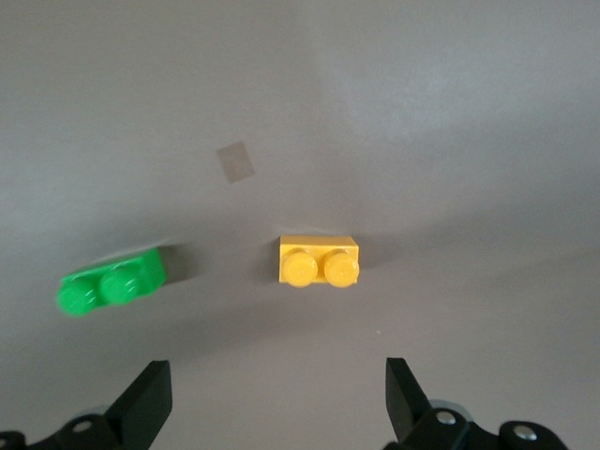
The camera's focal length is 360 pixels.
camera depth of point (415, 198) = 32 cm
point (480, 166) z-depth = 32 cm
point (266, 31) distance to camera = 29 cm
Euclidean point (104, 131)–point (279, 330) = 22 cm
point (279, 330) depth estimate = 33 cm
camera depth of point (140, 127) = 29 cm
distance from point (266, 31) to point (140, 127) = 13 cm
